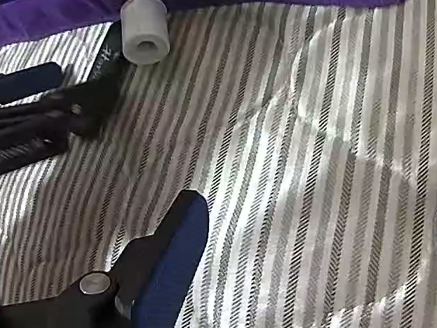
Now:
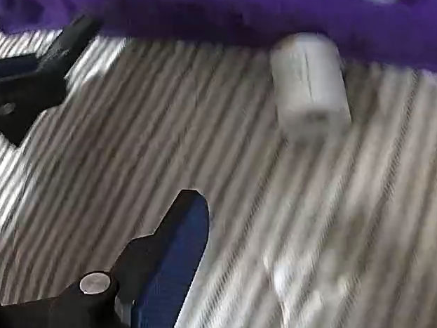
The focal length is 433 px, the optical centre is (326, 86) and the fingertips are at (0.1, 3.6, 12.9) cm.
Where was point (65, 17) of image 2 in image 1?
[9, 33]
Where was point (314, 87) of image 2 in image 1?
[140, 26]
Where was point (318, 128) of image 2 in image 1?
[151, 52]
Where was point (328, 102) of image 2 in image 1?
[150, 34]
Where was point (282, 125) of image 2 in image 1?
[128, 56]
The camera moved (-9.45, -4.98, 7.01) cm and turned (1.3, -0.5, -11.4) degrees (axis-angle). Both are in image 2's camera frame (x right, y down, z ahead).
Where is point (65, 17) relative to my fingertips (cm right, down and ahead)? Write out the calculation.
Same point in image 1: (9, 33)
Lens distortion: too large to triangulate
Depth ≈ 23.1 cm
Right of the camera ≈ -16.2 cm
Down from the camera ≈ -4.3 cm
Offset = (right, down, depth) − fingertips = (-16.2, -4.3, 23.1) − (0.1, 3.6, 12.9) = (-16.3, -7.9, 10.2) cm
Between the fingers? no
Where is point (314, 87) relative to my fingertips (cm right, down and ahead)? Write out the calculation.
Same point in image 1: (140, 26)
Lens distortion: too large to triangulate
Depth ≈ 16.1 cm
Right of the camera = (x − centre x) × depth ÷ focal length = (314 − 326) × 16.1 ÷ 433 = -0.4 cm
Down from the camera = (y − centre y) × depth ÷ focal length = (87 − 86) × 16.1 ÷ 433 = 0.0 cm
Offset = (right, down, depth) − fingertips = (-0.4, 0.0, 16.1) − (0.1, 3.6, 12.9) = (-0.5, -3.6, 3.2) cm
Between the fingers? no
